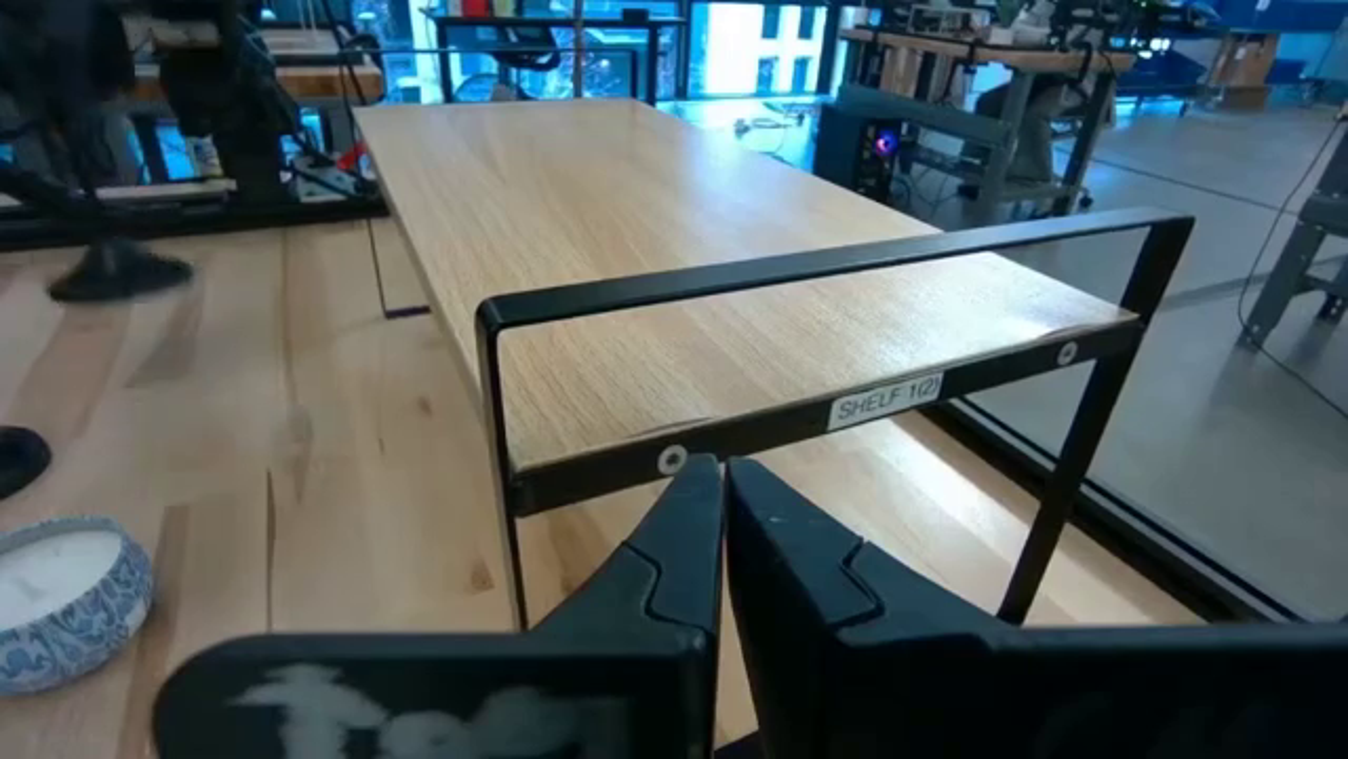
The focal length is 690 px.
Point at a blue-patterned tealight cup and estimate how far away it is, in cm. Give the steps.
Position in the image: (76, 580)
Edges: (76, 517), (76, 675)
Span in the image = 675 - 517 = 158 px
True span ≈ 6.1 cm
Distance from the camera = focal length · true span / span in the image = 690 · 6.1 / 158 = 26.6 cm
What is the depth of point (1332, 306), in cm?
259.5
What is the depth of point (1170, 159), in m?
3.354
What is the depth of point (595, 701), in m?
0.034
